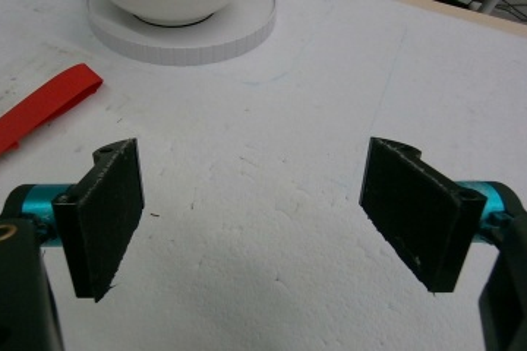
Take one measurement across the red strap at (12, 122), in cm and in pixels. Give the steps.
True span: about 1.8 cm
Edge pixels: (6, 113), (23, 137)
Span in pixels = sqrt((23 - 6)^2 + (137 - 113)^2) = 29 px
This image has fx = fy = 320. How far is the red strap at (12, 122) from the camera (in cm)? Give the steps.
Distance from the camera = focal length * true span / span in pixels = 320 * 1.8 / 29 = 19.9 cm
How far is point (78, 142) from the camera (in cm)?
19.5
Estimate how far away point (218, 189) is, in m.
0.180
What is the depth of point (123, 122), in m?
0.207
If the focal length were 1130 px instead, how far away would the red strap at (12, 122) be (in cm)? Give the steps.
Distance from the camera = focal length * true span / span in pixels = 1130 * 1.8 / 29 = 70.1 cm
